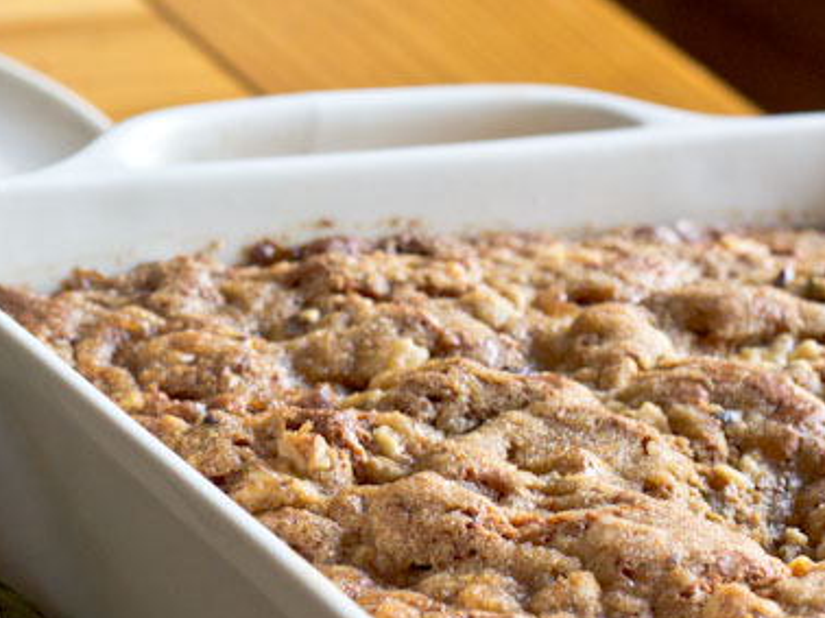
> Check the length of the baking dish handle at pixel (359, 125). Use a full sentence.
The maximum extent of the baking dish handle at pixel (359, 125) is roughly 0.143 meters.
> From where this photo was taken, how far away is the baking dish handle at pixel (359, 125)? Use a full sentence.
From the viewpoint of this photo, the baking dish handle at pixel (359, 125) is 0.647 meters away.
